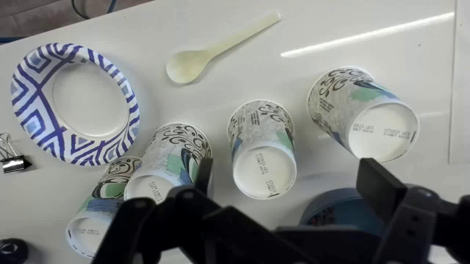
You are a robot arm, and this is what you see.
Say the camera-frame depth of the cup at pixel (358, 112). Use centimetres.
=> About 23.0 centimetres.
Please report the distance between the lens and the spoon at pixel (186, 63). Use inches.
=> About 12.7 inches.
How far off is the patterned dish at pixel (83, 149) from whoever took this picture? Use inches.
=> About 14.1 inches.
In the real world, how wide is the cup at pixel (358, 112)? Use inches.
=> About 2.5 inches.
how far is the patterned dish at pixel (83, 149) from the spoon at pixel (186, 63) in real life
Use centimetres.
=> About 18.1 centimetres.
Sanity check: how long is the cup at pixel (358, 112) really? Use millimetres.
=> About 126 millimetres.
